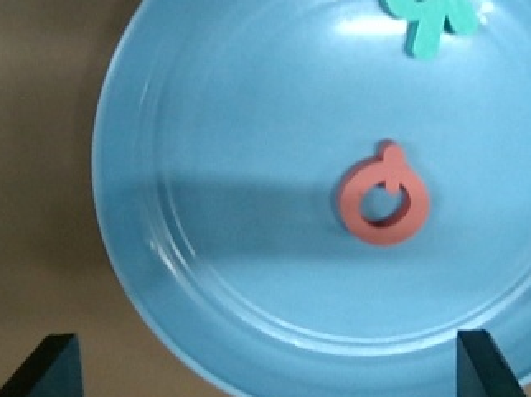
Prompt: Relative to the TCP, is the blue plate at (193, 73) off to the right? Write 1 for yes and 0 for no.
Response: 0

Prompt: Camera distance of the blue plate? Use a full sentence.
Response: The blue plate lies at roughly 8.5 inches from the camera.

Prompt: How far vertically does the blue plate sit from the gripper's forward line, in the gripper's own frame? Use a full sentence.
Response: For the arm to point straight at the blue plate, its up/down shift in the gripper's own frame is 2.6 inches up.

